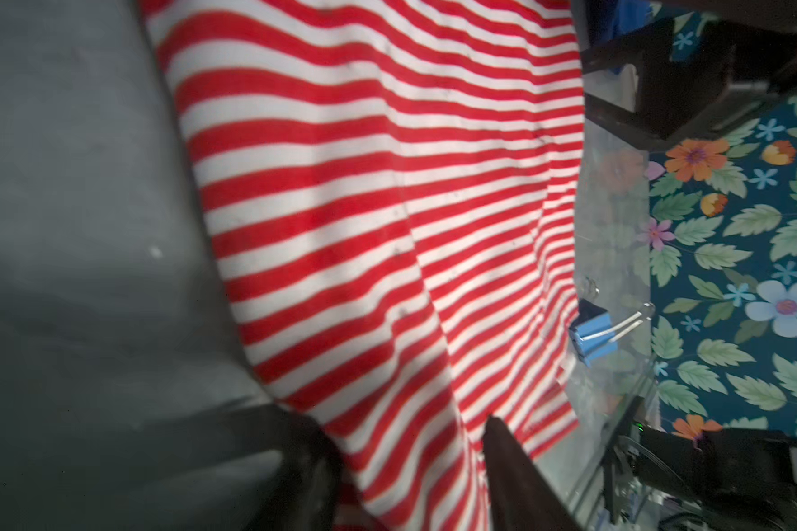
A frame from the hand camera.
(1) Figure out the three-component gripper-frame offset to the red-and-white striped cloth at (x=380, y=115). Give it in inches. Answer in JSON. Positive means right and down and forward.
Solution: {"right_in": -0.3, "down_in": -3.3, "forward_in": 1.3}
